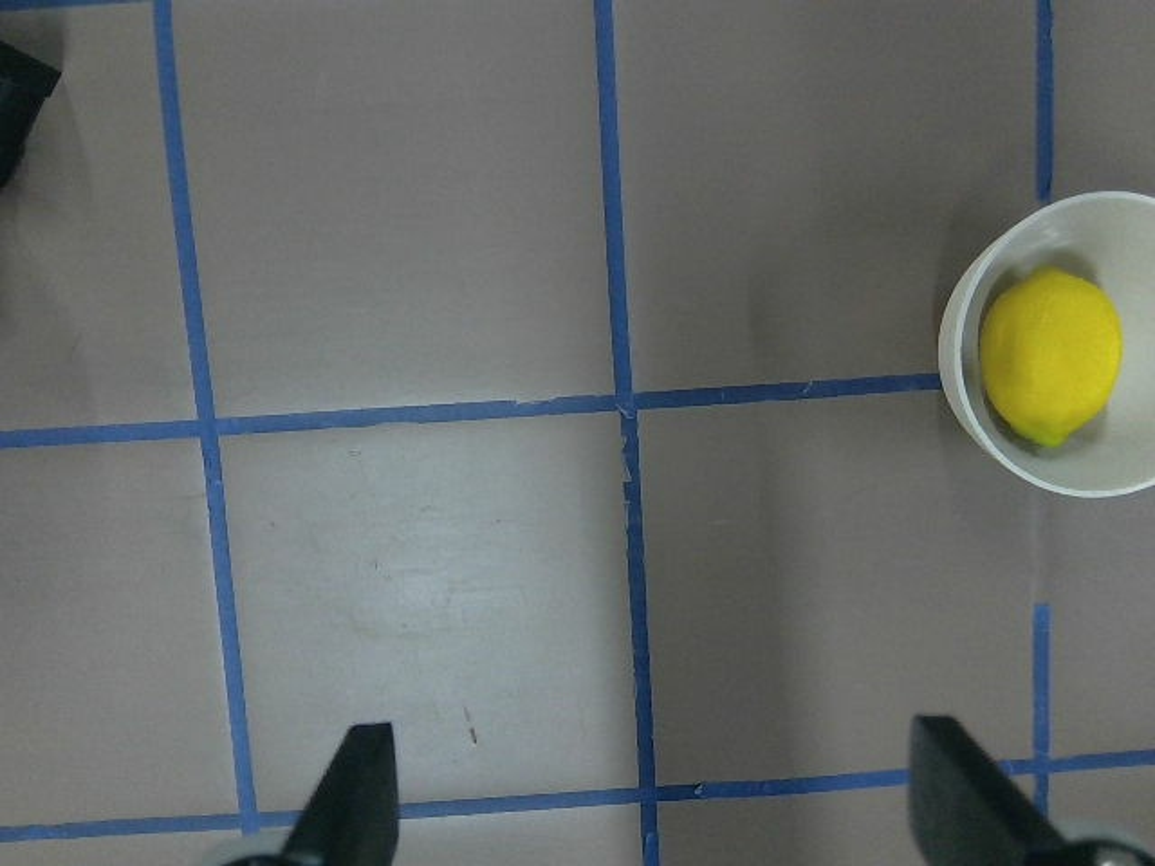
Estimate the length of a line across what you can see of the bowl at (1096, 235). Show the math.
Real size: about 14.9 cm
Edge pixels: (1046, 206), (1046, 489)
Size in pixels = 489 - 206 = 283 px
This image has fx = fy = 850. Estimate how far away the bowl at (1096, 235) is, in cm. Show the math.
Depth = focal length * real size / size in pixels = 850 * 14.9 / 283 = 44.8 cm
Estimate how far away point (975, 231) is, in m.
0.474
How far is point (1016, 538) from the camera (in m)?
0.508
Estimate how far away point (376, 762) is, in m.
0.132
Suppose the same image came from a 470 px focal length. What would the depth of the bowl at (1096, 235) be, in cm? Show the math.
Depth = focal length * real size / size in pixels = 470 * 14.9 / 283 = 24.7 cm
